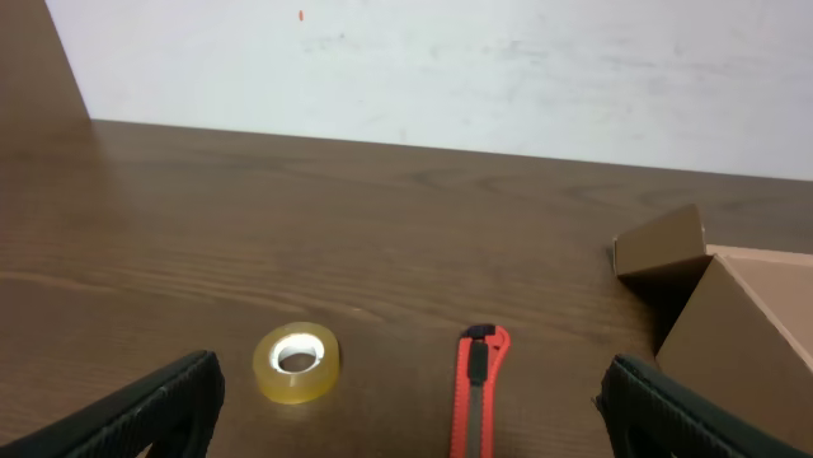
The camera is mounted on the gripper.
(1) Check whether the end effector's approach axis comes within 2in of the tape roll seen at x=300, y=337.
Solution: nope
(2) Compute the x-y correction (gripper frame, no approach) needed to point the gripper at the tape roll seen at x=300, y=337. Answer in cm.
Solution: left by 7.7, down by 12.4
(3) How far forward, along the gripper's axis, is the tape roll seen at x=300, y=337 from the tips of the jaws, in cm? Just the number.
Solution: 15.6
